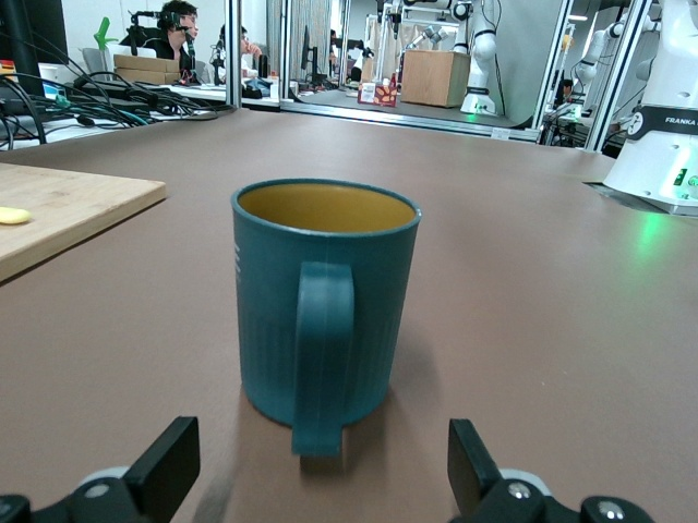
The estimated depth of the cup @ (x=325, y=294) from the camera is 14.0 cm.
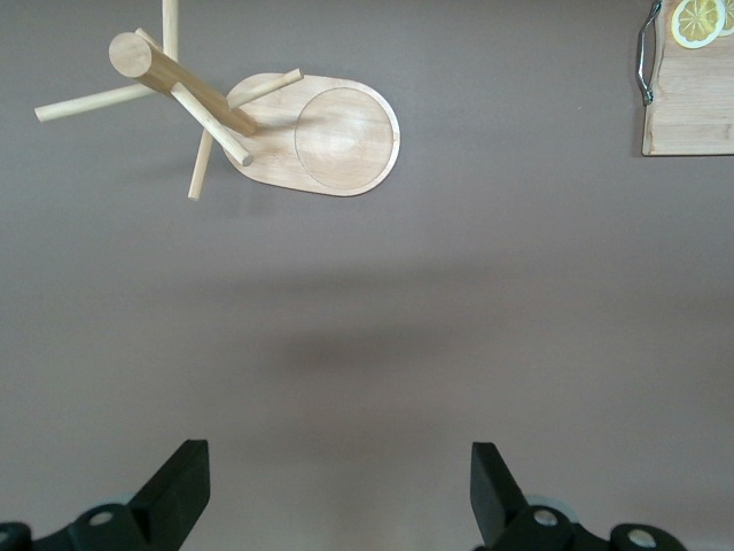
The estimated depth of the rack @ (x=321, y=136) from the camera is 53.6 cm.
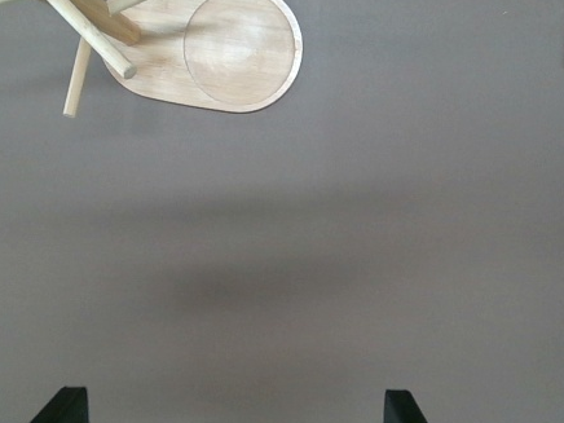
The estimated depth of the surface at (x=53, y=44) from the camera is 52.9 cm.
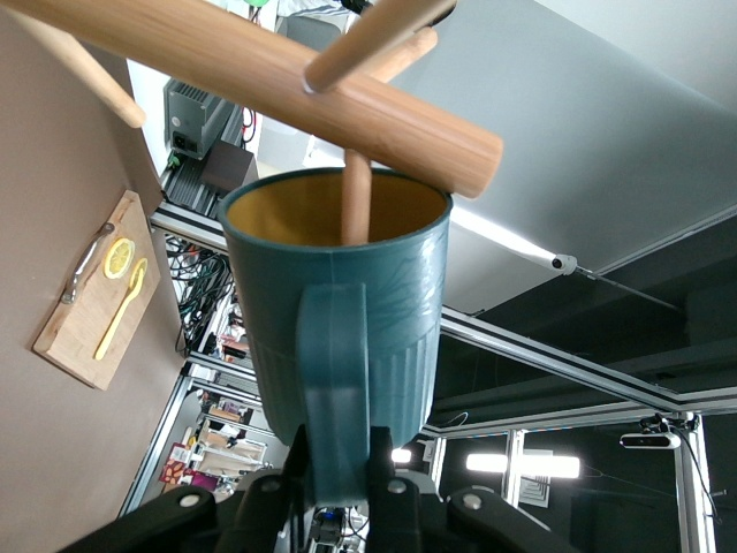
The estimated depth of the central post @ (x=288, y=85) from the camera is 13.6 cm.
